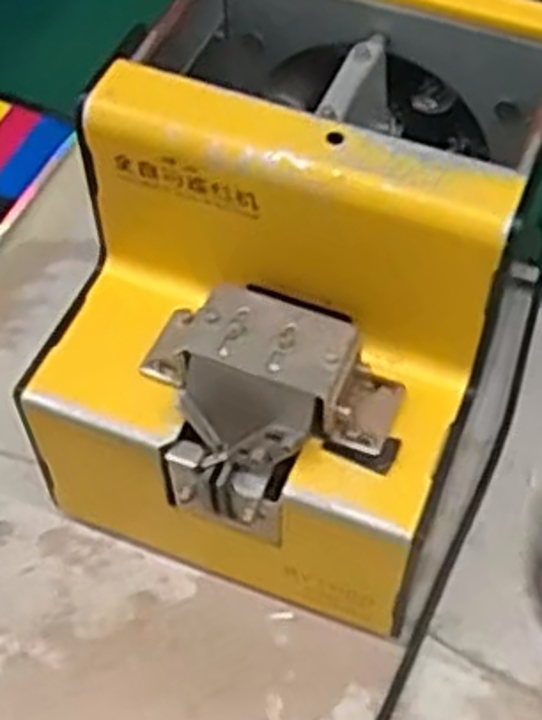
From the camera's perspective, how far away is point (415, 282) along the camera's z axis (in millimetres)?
287

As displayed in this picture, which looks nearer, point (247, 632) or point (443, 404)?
point (443, 404)

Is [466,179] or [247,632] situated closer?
[466,179]

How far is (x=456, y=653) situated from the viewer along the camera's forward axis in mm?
342

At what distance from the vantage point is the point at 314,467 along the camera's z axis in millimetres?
294

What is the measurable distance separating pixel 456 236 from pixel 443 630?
0.476 ft

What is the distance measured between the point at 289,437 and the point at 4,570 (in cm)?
12.8

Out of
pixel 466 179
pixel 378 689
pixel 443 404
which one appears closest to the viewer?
pixel 466 179

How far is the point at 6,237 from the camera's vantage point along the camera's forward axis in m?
0.446

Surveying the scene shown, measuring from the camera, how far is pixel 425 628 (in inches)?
13.61

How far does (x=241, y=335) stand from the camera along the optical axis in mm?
289

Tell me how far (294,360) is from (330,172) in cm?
5.3

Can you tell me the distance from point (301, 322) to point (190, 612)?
11.5 cm

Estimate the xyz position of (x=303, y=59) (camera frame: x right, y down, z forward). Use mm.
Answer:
(11, -102, 346)

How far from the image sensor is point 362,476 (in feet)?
0.964

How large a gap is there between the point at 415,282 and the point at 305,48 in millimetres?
103

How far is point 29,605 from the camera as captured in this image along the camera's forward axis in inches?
13.88

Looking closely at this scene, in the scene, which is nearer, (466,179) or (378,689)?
(466,179)

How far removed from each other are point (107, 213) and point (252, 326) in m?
0.063

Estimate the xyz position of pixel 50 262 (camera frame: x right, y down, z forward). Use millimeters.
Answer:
(-93, -42, 443)

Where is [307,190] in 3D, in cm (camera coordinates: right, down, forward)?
(1.0, -4.5, 27.5)

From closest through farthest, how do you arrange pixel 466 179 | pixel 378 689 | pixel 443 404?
pixel 466 179
pixel 443 404
pixel 378 689

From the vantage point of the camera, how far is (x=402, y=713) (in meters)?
0.329
